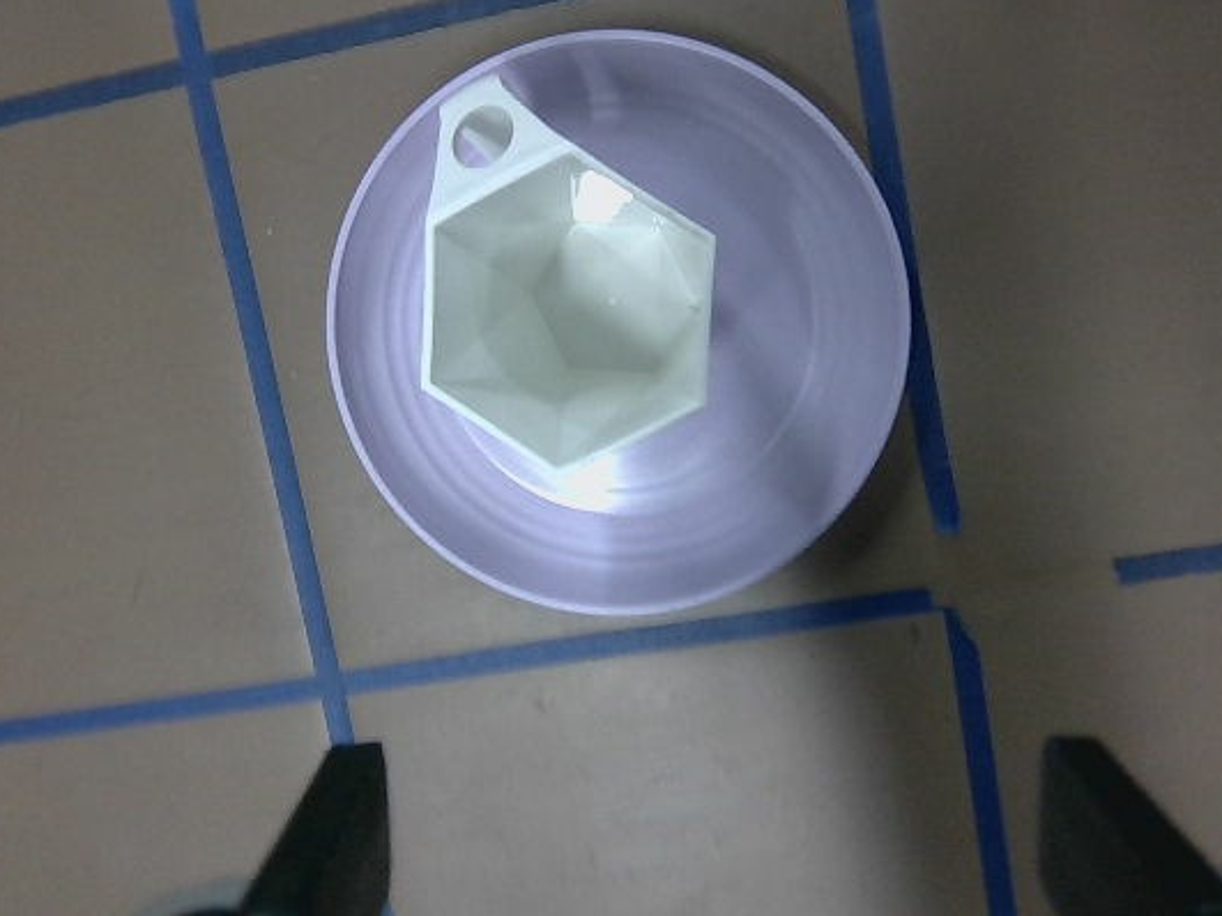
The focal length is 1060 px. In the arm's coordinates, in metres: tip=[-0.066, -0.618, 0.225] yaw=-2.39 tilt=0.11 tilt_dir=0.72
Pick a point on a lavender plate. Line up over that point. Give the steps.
Lavender plate: pixel (709, 502)
Spot straight below the gripper: (741, 462)
Error right in the picture ≈ -0.012 m
Error up in the picture ≈ -0.015 m
Picture right, in the arm's axes = (cos(yaw), sin(yaw)) = (cos(-2.39), sin(-2.39)) = (-0.731, -0.683)
Picture up, in the arm's axes = (-sin(yaw), cos(yaw)) = (0.683, -0.731)
Move = error right · picture right + error up · picture up = -0.012 · (-0.731, -0.683) + (-0.015) · (0.683, -0.731) = (-0.001, 0.019) m
Goal = tip + move = (-0.066, -0.618) + (-0.001, 0.019) = (-0.067, -0.599) m
Distance to move = √((-0.001)² + 0.019²) = 0.019 m
Lined up to begin with (within 0.02 m)? 0.019 < 0.02, so yes
